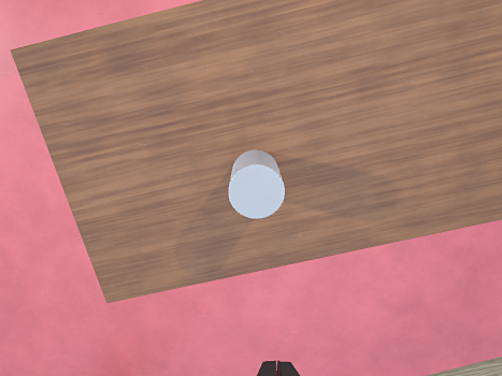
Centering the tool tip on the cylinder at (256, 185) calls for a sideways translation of 0.2 in to the left.
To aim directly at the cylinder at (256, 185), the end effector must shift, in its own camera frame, up.
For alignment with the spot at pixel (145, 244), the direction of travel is left.
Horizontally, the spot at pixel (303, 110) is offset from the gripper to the right.
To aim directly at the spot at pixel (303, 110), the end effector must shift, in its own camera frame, up.
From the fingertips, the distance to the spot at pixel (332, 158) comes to 11.8 in.
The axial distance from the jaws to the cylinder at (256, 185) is 8.1 in.
